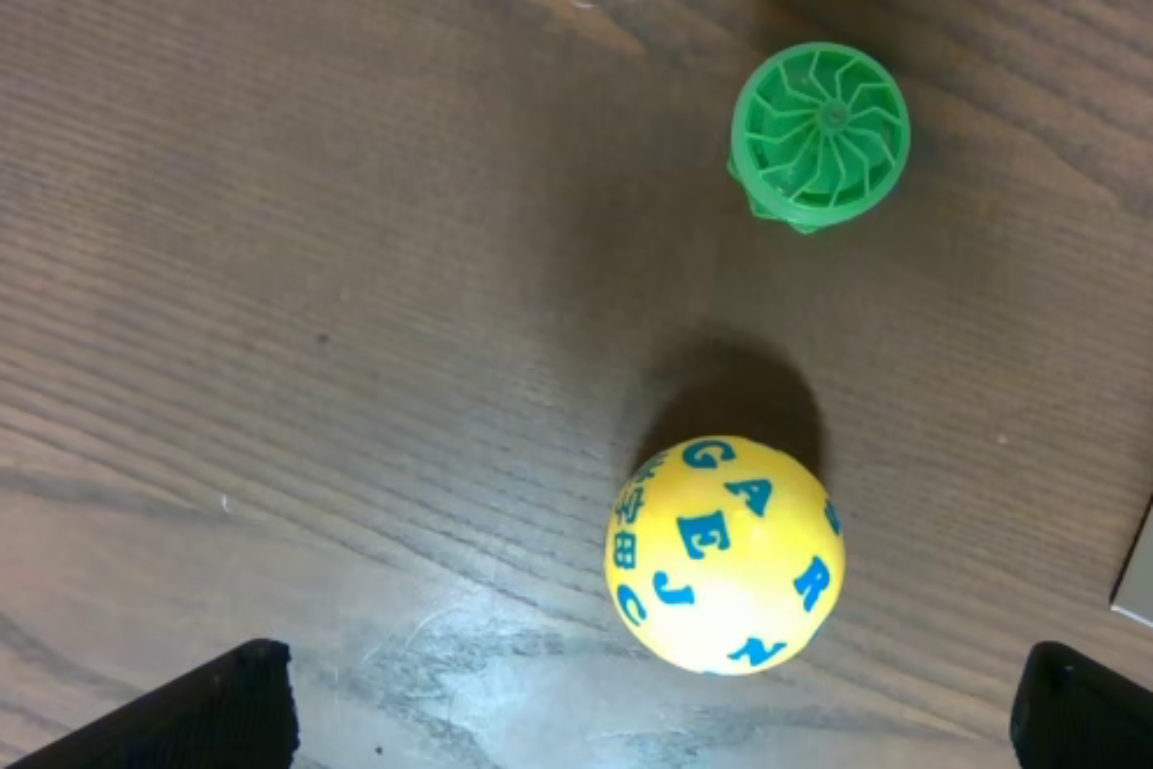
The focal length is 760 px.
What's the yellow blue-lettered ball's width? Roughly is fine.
~6 cm
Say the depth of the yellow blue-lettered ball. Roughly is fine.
~18 cm
